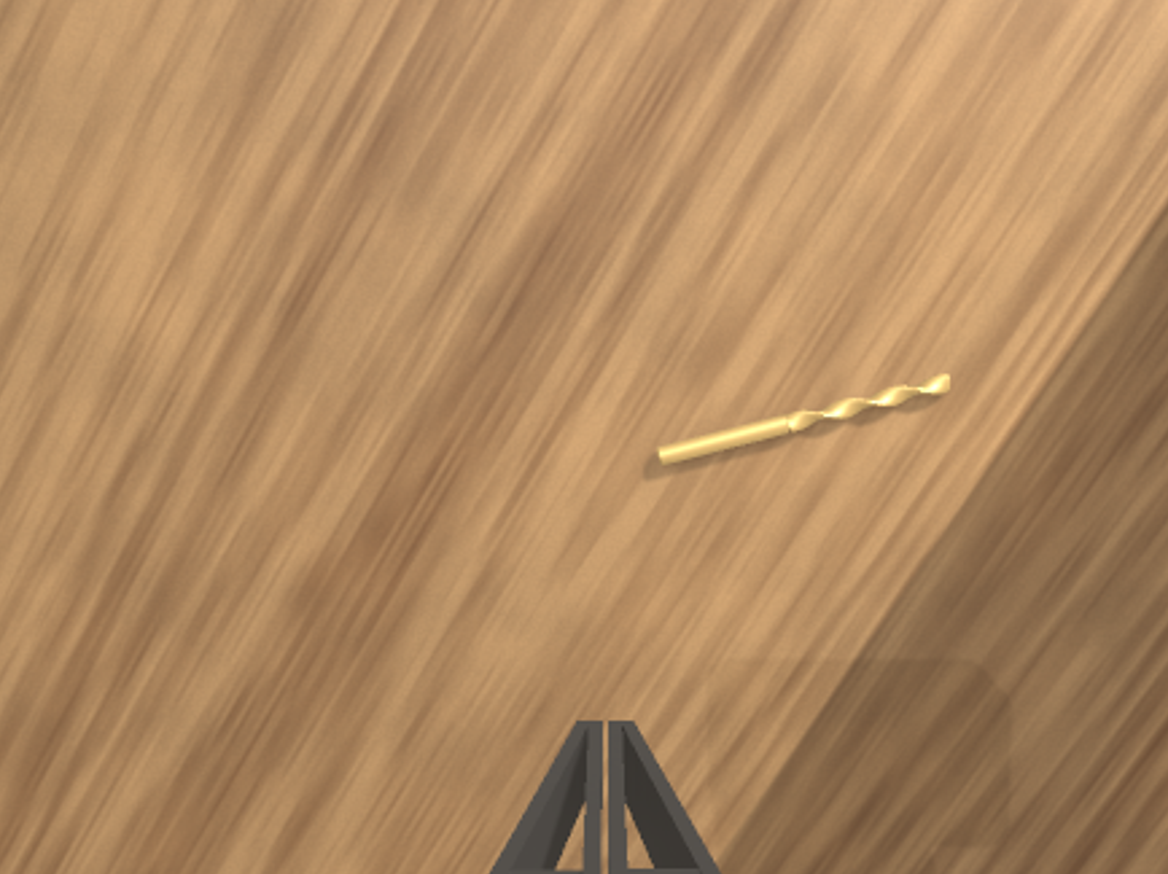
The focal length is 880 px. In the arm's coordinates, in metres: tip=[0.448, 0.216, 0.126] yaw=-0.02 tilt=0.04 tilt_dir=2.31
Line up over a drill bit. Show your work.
Drill bit: pixel (795, 420)
Where the gripper would land: (617, 537)
Error right in the image ~ 0.041 m
Error up in the image ~ 0.028 m
Image right, in the arm's axes = (cos(yaw), sin(yaw)) = (cos(-0.02), sin(-0.02)) = (1.000, -0.020)
Image up, in the arm's axes = (-sin(yaw), cos(yaw)) = (0.020, 1.000)
Move = error right * image right + error up * image up = 0.041 * (1.000, -0.020) + 0.028 * (0.020, 1.000) = (0.042, 0.027) m
New position = tip + move = (0.448, 0.216) + (0.042, 0.027) = (0.490, 0.243) m
Length of the move = sqrt(0.042**2 + 0.027**2) = 0.050 m
Lined up to begin with (within 0.02 m)? 0.050 >= 0.02, so no
